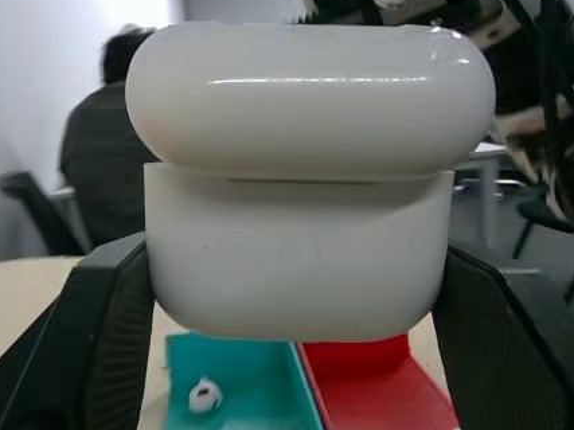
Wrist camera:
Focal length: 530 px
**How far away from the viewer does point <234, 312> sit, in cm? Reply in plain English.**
Measured from the camera, point <234, 312> is 8.8 centimetres away.

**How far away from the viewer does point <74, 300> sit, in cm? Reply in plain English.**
Measured from the camera, point <74, 300> is 7.1 centimetres away.

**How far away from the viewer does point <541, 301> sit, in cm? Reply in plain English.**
Measured from the camera, point <541, 301> is 7.2 centimetres away.

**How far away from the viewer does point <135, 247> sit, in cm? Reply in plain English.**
Measured from the camera, point <135, 247> is 8.9 centimetres away.

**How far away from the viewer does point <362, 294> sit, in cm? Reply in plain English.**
Measured from the camera, point <362, 294> is 8.7 centimetres away.

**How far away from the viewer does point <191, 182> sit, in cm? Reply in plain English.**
Measured from the camera, point <191, 182> is 8.5 centimetres away.

